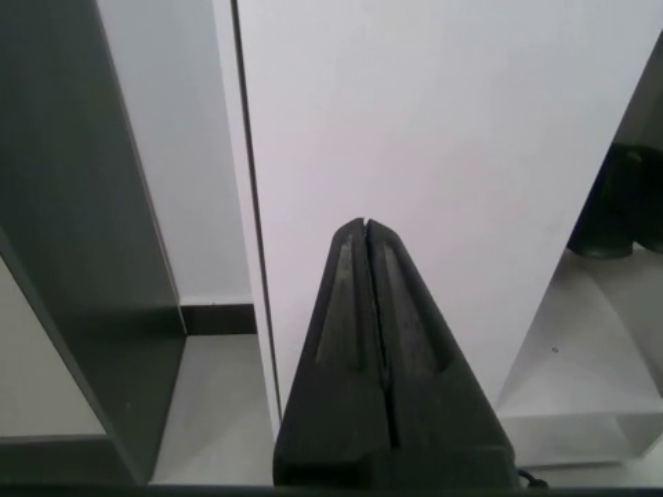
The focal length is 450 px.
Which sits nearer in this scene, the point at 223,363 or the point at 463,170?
the point at 463,170

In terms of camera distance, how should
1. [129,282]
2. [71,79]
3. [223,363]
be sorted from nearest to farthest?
[71,79], [129,282], [223,363]

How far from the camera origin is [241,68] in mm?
232

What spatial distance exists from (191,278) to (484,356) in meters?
0.417

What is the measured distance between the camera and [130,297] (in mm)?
489

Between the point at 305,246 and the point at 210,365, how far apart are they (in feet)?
1.363

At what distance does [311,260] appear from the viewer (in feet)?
1.037

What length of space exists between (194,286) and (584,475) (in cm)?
56.7

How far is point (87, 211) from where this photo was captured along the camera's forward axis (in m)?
0.402

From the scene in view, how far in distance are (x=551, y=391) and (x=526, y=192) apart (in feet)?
0.990

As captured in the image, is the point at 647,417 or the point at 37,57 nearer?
the point at 37,57

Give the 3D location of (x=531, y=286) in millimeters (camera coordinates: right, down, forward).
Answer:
(153, 29, 344)

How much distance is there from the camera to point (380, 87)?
0.793 feet

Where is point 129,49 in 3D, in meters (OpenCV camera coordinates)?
(-0.203, -0.200, 0.448)

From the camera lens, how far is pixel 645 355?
1.690 feet

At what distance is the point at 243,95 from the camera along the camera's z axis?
24.1cm

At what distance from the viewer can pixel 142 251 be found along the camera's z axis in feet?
1.733

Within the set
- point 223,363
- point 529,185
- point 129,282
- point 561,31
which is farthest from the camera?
point 223,363

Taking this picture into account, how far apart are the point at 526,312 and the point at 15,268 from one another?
38.3 centimetres

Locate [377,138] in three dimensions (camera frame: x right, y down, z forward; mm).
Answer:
(26, -64, 261)

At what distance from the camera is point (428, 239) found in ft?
1.015

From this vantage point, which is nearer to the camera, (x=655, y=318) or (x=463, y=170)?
(x=463, y=170)

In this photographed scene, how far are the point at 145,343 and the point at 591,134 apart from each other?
1.616ft
